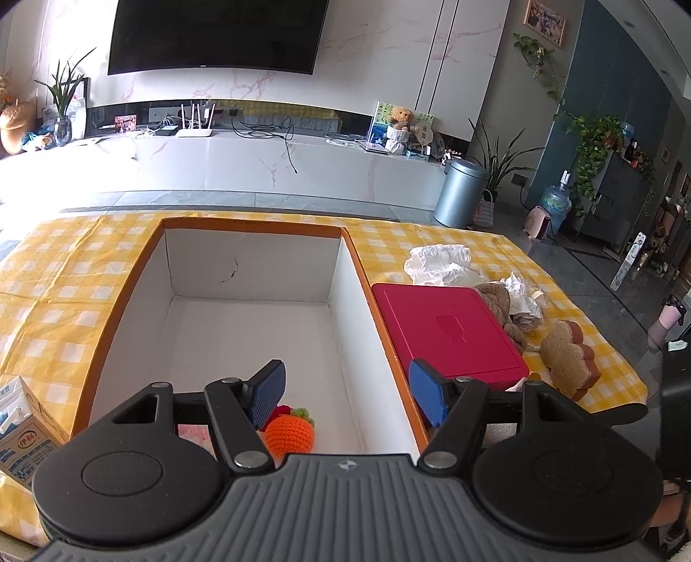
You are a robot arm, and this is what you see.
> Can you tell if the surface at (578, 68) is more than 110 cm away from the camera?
Yes
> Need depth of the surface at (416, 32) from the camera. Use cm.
144.1 cm.
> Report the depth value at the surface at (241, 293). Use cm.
Around 38.3 cm.
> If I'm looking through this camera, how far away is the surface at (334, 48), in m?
It's 1.447 m away.
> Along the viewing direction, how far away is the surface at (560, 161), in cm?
Maybe 216.5 cm.
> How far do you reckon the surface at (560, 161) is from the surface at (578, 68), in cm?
Close to 87.5 cm.
